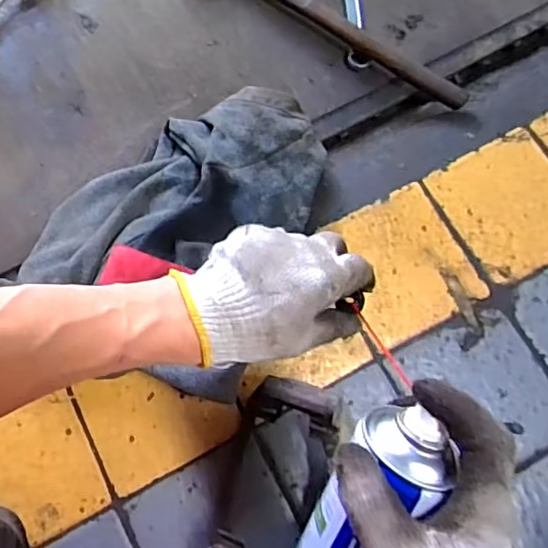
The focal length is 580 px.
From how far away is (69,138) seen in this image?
67.1cm

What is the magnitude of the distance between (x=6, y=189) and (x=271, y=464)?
429mm

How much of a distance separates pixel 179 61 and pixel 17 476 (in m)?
0.520

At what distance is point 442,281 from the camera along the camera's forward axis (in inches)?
27.26

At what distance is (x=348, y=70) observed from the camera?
0.750m

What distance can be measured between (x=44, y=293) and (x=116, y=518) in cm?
32.2

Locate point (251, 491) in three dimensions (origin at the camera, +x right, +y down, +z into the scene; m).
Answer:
(-0.029, 0.212, 0.619)

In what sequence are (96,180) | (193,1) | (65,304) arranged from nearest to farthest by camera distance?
(65,304), (96,180), (193,1)

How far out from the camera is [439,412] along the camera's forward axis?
0.368 metres

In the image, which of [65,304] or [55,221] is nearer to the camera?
[65,304]

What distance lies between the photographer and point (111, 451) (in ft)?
1.972

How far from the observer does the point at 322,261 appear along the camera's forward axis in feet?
1.453

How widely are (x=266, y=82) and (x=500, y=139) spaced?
28.9 centimetres

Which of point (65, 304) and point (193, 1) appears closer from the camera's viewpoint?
point (65, 304)

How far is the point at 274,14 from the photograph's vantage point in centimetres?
74.3

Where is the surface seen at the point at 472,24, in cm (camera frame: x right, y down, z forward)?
(26.1, -34.0, 79.1)

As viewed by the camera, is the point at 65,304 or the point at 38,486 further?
the point at 38,486

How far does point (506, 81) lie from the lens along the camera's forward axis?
76.5 cm

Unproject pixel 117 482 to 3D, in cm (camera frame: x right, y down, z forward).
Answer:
(-16.1, 20.5, 59.7)

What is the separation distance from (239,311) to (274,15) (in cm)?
49.1

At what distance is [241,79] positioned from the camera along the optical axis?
719mm

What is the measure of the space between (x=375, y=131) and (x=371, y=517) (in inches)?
20.25

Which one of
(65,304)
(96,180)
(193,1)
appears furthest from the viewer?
(193,1)
